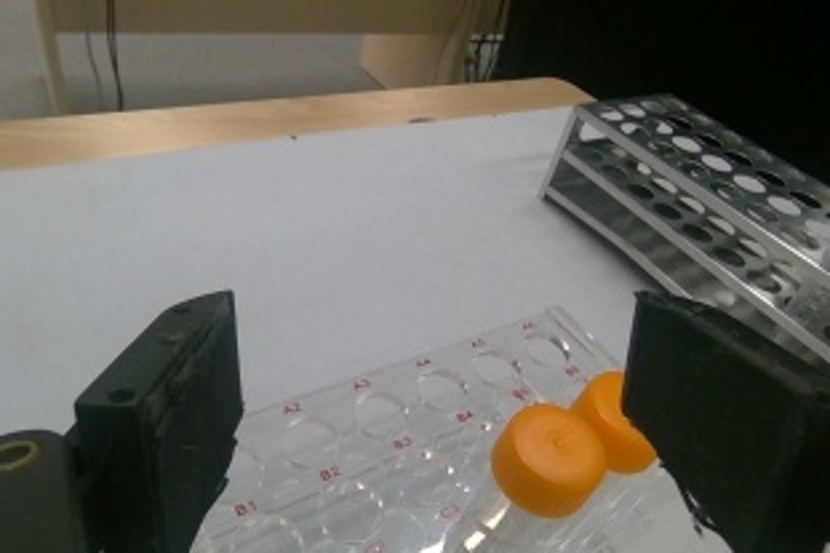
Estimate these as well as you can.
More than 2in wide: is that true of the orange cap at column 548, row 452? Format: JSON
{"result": false}
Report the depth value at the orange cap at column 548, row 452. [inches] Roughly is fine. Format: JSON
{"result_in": 4}
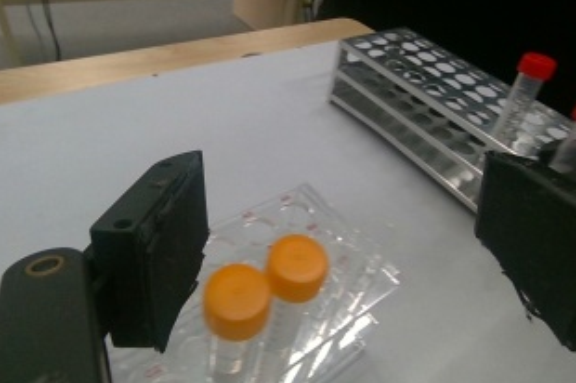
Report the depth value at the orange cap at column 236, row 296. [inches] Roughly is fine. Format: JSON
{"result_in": 5}
